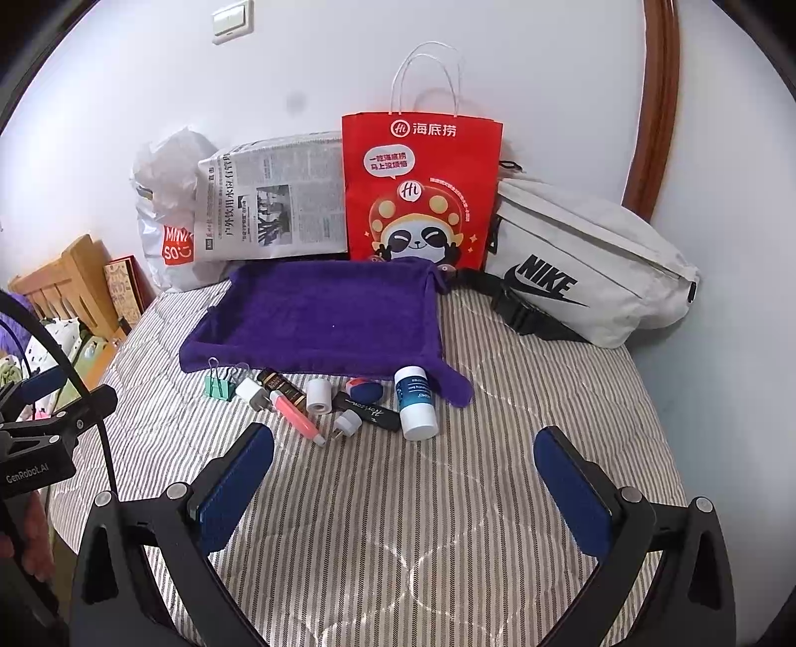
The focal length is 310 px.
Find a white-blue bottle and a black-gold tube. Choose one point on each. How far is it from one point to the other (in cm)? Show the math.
White-blue bottle: pixel (416, 403), depth ≈ 30.4 cm
Black-gold tube: pixel (281, 386), depth ≈ 34.3 cm
Difference in the image plane ≈ 15.9 cm
Depth difference = 34.3 - 30.4 = 3.9 cm
Total distance = √(difference in the image plane² + depth difference²) = √(15.9² + 3.9²) = 16.4 cm
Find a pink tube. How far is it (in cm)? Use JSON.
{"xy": [296, 416], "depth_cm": 31.1}
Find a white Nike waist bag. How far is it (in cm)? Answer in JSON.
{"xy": [582, 264], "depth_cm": 36.4}
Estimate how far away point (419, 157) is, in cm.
38.6
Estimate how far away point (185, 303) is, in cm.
48.0
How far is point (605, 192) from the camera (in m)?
0.474
